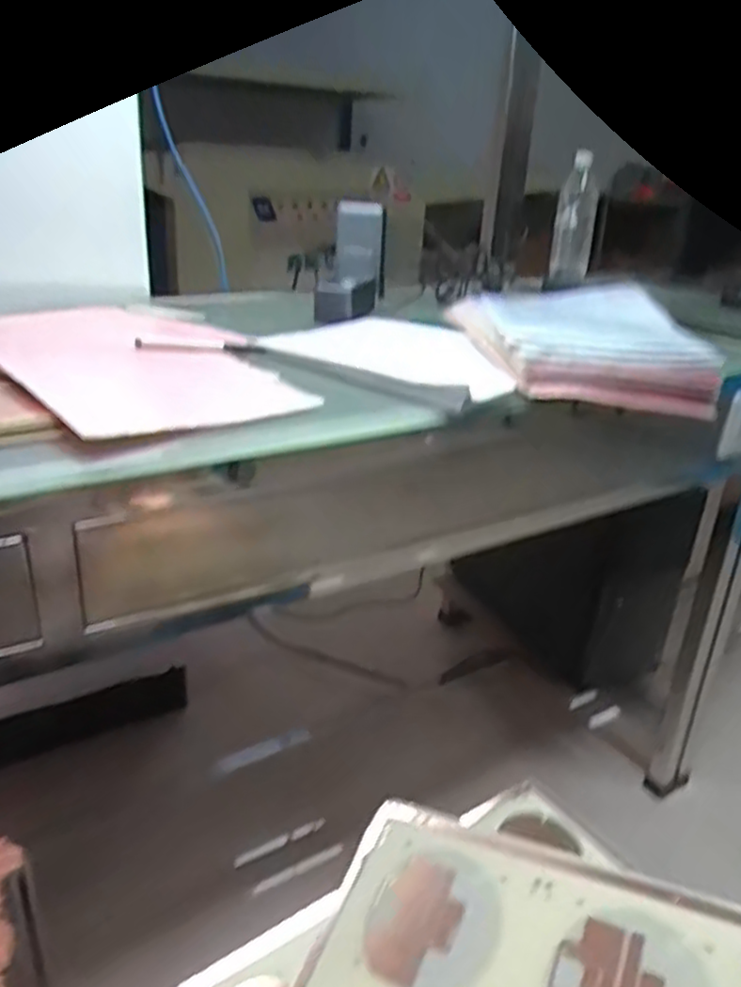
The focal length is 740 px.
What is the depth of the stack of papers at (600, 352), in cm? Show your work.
Opposite edges: (451, 324), (723, 359)
Physical span ~ 32.4 cm
Span in the image = sqrt((723 - 451)**2 + (359 - 324)**2) = 274 px
Distance from the camera = focal length * physical span / span in the image = 740 * 32.4 / 274 = 87.5 cm
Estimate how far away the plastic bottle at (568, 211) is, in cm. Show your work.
Opposite edges: (587, 149), (564, 287)
Physical span ~ 25.6 cm
Span in the image = sqrt((587 - 564)**2 + (287 - 149)**2) = 140 px
Distance from the camera = focal length * physical span / span in the image = 740 * 25.6 / 140 = 135.3 cm
